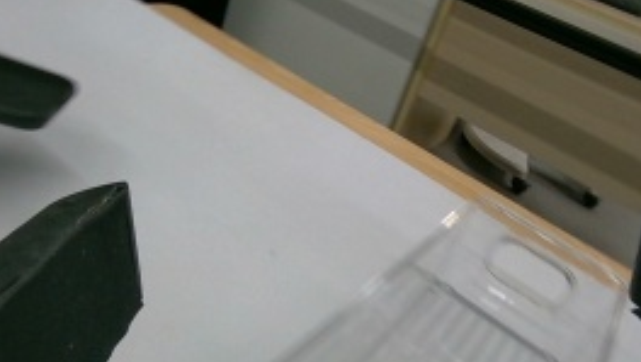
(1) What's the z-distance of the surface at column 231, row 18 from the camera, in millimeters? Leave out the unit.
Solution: 1903
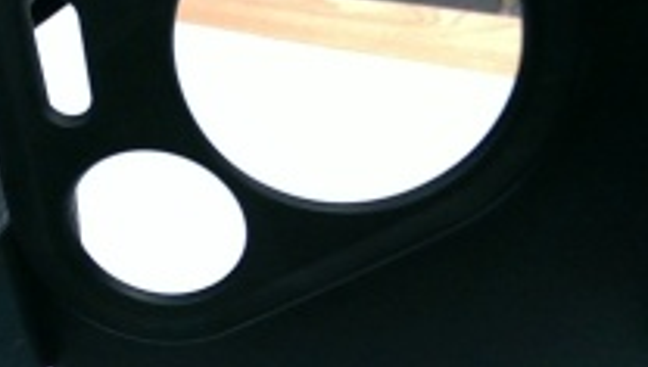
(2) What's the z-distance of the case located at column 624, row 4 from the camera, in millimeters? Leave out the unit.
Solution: 58
